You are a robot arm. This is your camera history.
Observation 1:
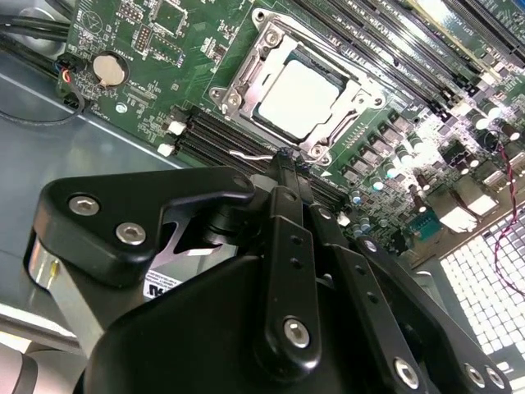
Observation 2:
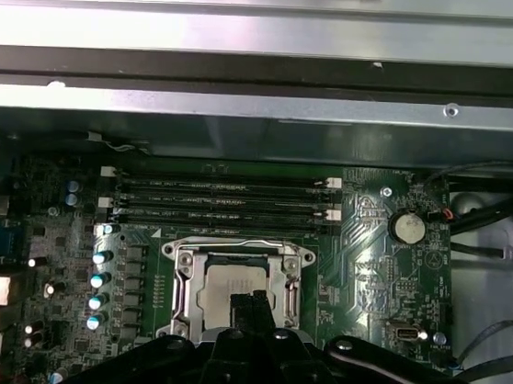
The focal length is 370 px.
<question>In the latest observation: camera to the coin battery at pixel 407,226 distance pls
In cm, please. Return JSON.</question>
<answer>{"estimate_cm": 24.1}</answer>
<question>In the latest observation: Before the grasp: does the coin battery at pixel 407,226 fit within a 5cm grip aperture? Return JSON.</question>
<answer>{"estimate": true}</answer>
